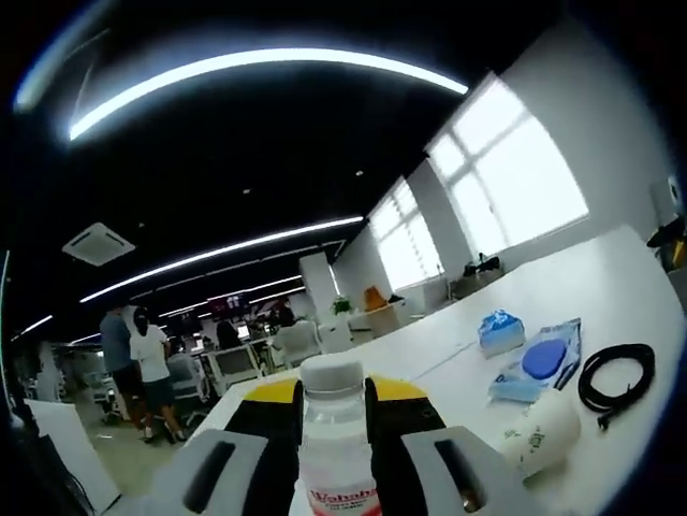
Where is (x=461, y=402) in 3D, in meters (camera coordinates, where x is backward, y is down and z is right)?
(-0.274, 0.203, 0.192)

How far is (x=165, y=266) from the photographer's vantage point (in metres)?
3.257

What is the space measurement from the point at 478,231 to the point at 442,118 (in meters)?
1.649

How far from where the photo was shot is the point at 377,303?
3.618 m

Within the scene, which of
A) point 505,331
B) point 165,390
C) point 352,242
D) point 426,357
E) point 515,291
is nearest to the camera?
point 505,331

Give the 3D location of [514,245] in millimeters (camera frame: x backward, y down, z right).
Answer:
(-1975, -306, 1988)

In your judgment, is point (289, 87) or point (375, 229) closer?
point (289, 87)

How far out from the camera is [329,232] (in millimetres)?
4988

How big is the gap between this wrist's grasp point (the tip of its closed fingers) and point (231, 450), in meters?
0.083

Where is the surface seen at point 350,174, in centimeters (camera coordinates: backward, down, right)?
(-337.7, -156.0, 18.9)

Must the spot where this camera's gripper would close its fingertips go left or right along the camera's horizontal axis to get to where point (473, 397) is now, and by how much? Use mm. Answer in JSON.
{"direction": "right", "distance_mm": 215}

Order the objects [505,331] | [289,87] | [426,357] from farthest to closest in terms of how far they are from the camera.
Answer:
1. [289,87]
2. [426,357]
3. [505,331]

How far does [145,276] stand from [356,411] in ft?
15.325

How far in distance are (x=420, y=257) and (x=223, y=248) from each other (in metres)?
3.445

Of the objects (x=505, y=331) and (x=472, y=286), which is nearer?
(x=505, y=331)

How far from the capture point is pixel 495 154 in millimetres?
1848

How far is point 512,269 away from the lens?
79.81 inches

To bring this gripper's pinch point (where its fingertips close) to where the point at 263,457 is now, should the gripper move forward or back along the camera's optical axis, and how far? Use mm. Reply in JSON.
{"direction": "back", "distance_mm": 75}

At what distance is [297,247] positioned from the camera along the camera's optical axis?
494.4 centimetres

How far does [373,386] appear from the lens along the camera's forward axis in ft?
0.336

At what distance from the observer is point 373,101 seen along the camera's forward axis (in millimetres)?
2081

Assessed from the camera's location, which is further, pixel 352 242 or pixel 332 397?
pixel 352 242

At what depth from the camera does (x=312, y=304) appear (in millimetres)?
4782

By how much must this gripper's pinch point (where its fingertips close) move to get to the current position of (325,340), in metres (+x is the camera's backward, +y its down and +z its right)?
(-2.937, 0.888, -0.176)

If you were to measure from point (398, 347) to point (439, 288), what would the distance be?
224.3 centimetres

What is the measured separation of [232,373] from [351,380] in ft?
8.965

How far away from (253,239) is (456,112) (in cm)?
380.3
